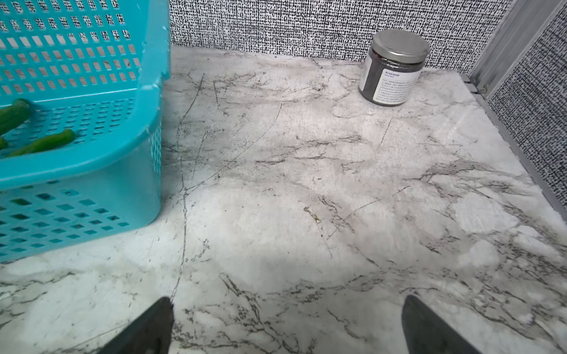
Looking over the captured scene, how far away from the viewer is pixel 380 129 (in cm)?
27.4

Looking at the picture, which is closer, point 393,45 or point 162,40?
point 162,40

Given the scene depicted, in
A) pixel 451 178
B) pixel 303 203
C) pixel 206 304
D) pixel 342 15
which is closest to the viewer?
pixel 206 304

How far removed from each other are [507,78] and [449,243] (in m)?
0.33

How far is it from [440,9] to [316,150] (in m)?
0.28

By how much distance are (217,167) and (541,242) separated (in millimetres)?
295

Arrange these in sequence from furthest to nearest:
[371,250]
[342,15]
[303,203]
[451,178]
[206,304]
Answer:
[342,15], [451,178], [303,203], [371,250], [206,304]

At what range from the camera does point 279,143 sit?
0.25 m

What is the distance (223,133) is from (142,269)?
143 mm

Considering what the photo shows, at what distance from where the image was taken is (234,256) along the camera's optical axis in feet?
0.57

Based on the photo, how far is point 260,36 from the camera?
1.209 feet

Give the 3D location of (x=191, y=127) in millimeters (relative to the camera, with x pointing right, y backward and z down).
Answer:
(-102, -260, -51)

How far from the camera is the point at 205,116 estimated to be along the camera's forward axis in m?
0.27

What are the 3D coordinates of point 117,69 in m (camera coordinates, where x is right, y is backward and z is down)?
(-0.190, -0.269, -0.114)

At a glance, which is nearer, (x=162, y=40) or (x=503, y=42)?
(x=162, y=40)

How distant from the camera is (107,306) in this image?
154 millimetres

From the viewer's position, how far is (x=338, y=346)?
147mm

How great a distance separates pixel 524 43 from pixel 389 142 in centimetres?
27.7

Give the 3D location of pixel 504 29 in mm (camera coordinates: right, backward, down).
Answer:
(322, -333, -201)

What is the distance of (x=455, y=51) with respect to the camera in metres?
0.36

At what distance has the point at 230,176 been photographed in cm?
22.0

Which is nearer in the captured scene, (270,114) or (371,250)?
(371,250)

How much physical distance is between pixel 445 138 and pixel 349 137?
0.12 metres
